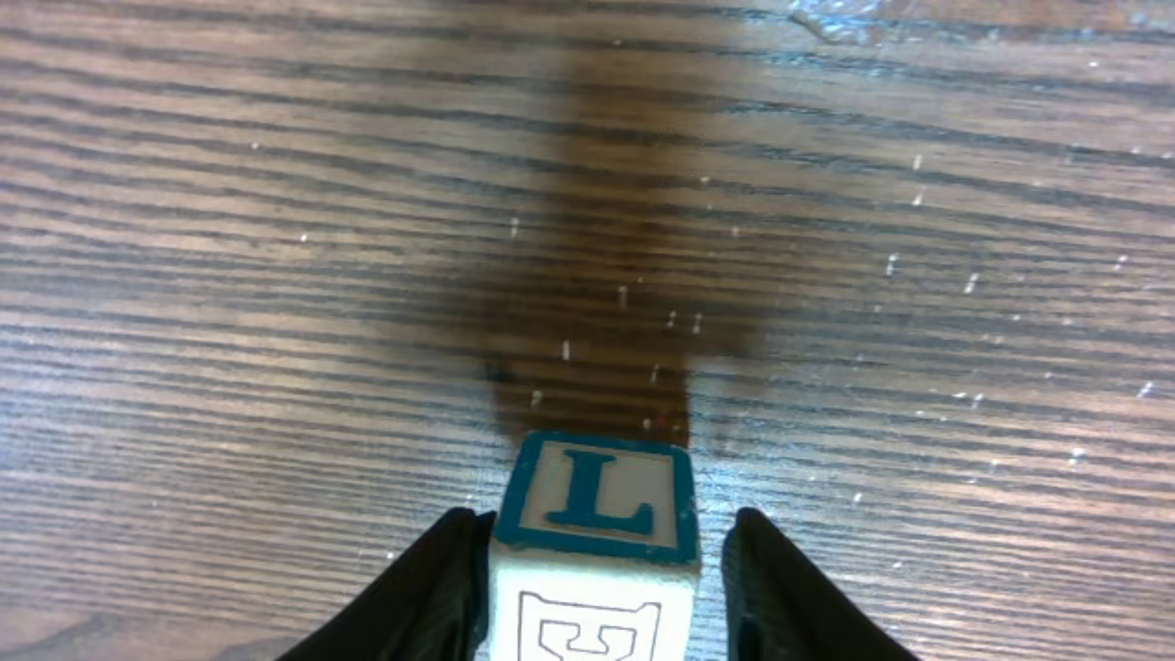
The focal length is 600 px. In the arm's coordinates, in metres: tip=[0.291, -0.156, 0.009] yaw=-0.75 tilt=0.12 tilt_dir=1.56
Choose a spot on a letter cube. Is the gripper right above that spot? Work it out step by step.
Letter cube: pixel (593, 544)
Where the gripper would land: (583, 542)
Offset right in the image: about 0.002 m
Offset up in the image: about 0.009 m
Image right, in the arm's axes = (cos(yaw), sin(yaw)) = (cos(-0.75), sin(-0.75)) = (0.732, -0.682)
Image up, in the arm's axes = (-sin(yaw), cos(yaw)) = (0.682, 0.732)
Move = offset right * image right + offset up * image up = 0.002 * (0.732, -0.682) + 0.009 * (0.682, 0.732) = (0.008, 0.005) m
Goal = tip + move = (0.291, -0.156) + (0.008, 0.005) = (0.299, -0.151) m
Distance to move = sqrt(0.008^2 + 0.005^2) = 0.009 m
Lined up (within 0.02 m)? 0.009 < 0.02, so yes
